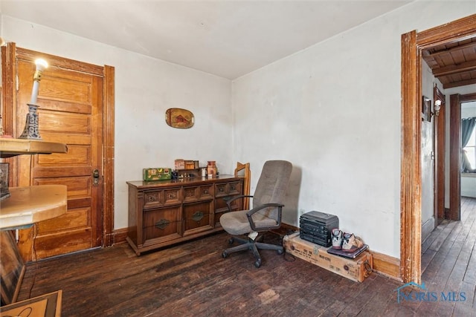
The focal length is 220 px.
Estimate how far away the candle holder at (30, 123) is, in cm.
107.9
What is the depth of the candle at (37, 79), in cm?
110.3
